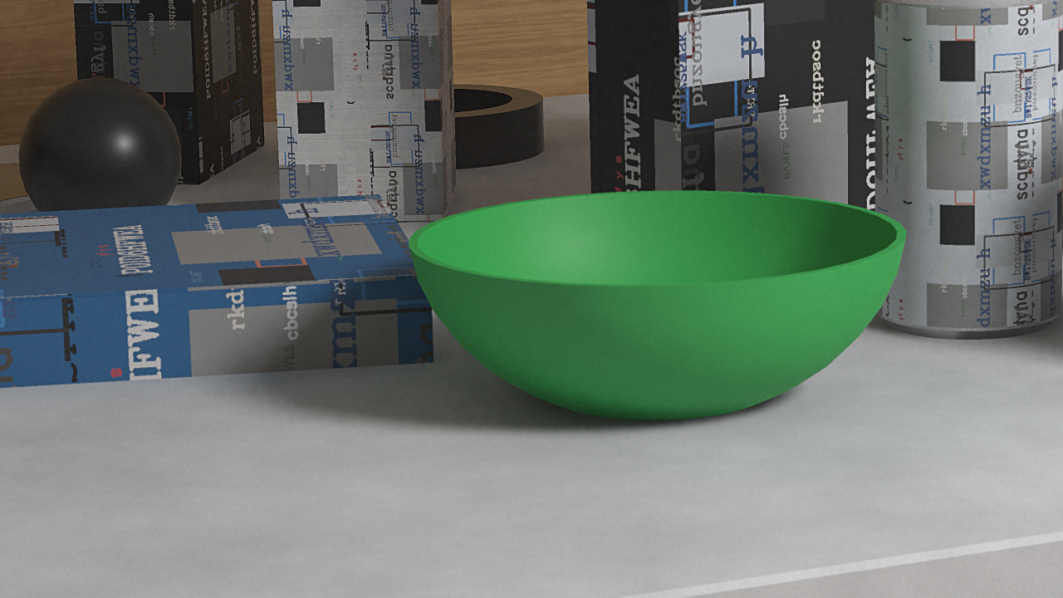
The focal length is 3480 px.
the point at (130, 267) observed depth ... 4.0 feet
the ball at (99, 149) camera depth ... 4.6 feet
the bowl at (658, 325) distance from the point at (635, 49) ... 0.9 feet
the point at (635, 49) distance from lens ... 4.4 feet
